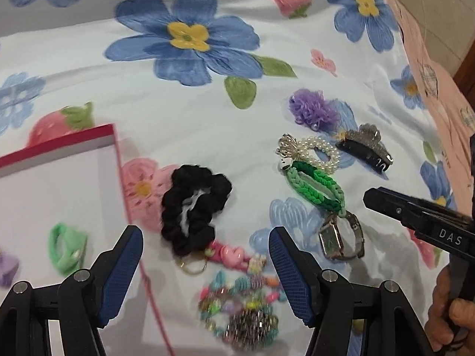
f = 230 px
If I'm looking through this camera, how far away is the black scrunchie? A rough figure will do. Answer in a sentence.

I'd estimate 8 inches.

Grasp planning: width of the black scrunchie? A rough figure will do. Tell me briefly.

Roughly 2 inches.

